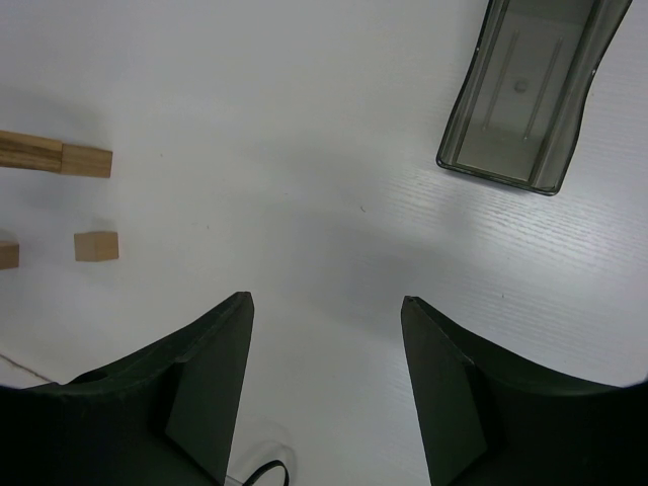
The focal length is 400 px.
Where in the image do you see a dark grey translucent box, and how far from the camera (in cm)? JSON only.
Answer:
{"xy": [527, 91], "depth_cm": 30.6}

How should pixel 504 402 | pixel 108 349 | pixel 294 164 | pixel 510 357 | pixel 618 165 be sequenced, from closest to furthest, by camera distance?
pixel 504 402 → pixel 510 357 → pixel 618 165 → pixel 294 164 → pixel 108 349

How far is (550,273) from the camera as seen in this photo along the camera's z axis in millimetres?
315

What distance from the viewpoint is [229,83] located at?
0.380m

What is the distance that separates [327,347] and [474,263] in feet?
0.506

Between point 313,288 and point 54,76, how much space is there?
14.94 inches

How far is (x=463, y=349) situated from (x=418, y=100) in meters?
0.285

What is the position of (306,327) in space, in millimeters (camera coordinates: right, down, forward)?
(-24, 76, 382)

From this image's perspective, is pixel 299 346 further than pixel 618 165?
Yes

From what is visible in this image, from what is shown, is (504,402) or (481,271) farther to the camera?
(481,271)

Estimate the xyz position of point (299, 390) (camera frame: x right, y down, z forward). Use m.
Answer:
(-0.032, 0.140, 0.391)

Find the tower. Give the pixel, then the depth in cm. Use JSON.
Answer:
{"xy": [71, 159], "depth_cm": 38.6}

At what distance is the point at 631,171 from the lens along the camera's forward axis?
0.292m

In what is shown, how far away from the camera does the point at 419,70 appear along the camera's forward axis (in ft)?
1.077

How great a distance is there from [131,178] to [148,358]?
0.395 meters

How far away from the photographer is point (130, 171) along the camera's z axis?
424 millimetres

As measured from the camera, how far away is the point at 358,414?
37.5 centimetres

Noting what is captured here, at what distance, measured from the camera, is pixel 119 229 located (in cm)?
43.6

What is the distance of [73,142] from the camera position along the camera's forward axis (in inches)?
17.45
